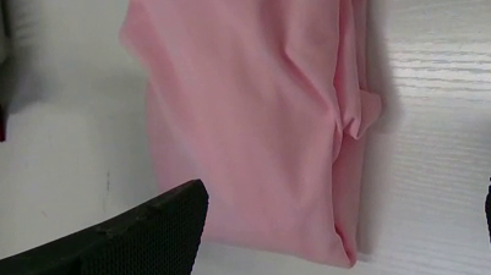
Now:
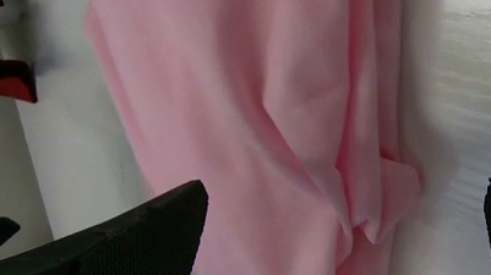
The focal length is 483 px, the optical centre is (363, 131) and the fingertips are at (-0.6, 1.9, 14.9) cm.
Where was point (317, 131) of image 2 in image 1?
[321, 63]
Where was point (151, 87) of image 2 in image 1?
[198, 55]
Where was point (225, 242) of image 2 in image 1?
[252, 147]
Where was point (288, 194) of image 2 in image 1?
[300, 109]
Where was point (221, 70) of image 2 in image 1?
[259, 30]
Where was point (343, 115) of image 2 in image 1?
[336, 55]
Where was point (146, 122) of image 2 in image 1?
[189, 83]
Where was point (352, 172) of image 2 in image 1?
[342, 90]
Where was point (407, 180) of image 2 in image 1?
[374, 100]
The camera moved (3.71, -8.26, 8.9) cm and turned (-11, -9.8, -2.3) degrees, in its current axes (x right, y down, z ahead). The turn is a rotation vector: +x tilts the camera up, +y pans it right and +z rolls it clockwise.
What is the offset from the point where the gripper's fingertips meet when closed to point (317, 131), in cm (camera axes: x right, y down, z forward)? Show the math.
In image 1: (321, 63)
Lens distortion: small
With the camera's turn undone = (321, 63) rotated by (11, 9.8, 2.3) degrees = (409, -36)
Disparity in y = -36 - 131 = -167 px
Pixels from centre = -36 - 131 = -167 px
Depth = (focal length * move down - pixels from centre * move ahead) / disparity = (483 * (-8.26) - (-167) * 8.9) / (-167) = (-3989.58 - (-1486.3)) / (-167) = -2503.28 / (-167) = 15.0 cm
Right of the camera = (x - centre x) * depth / focal length = (317 - 363) * 15.0 / 483 = -1.4 cm
Down from the camera = (y - centre y) * depth / focal length = (131 - 131) * 15.0 / 483 = 0.0 cm
From the fingertips = (right, down, depth) - fingertips = (-1.4, 0.0, 15.0) - (-0.6, 1.9, 14.9) = (-0.8, -1.9, 0.1) cm
Between the fingers? maybe
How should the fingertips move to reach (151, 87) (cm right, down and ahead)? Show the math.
In image 1: (198, 55)
Lens distortion: small
With the camera's turn undone = (198, 55) rotated by (11, 9.8, 2.3) degrees = (285, -44)
Disparity in x = 285 - 151 = 134 px
Pixels from centre = 285 - 363 = -78 px
Depth = (focal length * move right - pixels from centre * move ahead) / disparity = (483 * 3.71 - (-78) * 8.9) / 134 = (1791.93 - (-694.2)) / 134 = 2486.13 / 134 = 18.6 cm
Right of the camera = (x - centre x) * depth / focal length = (151 - 363) * 18.6 / 483 = -8.2 cm
Down from the camera = (y - centre y) * depth / focal length = (87 - 131) * 18.6 / 483 = -1.7 cm
From the fingertips = (right, down, depth) - fingertips = (-8.2, -1.7, 18.6) - (-0.6, 1.9, 14.9) = (-7.6, -3.6, 3.7) cm
Between the fingers? no
